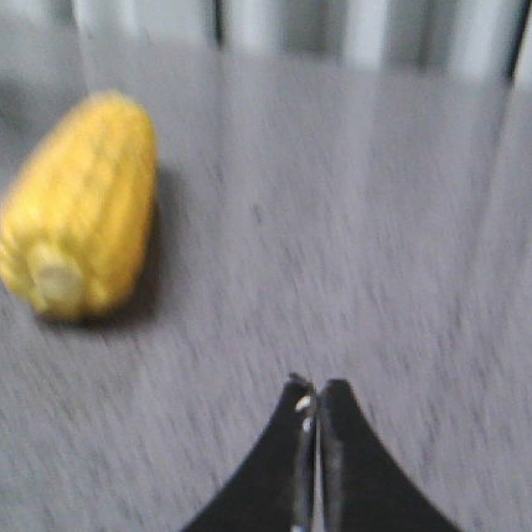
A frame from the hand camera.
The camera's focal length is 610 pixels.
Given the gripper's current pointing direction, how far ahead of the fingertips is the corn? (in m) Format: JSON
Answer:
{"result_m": 0.108}
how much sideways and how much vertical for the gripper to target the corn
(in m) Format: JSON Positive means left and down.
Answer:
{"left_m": 0.086, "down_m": -0.006}
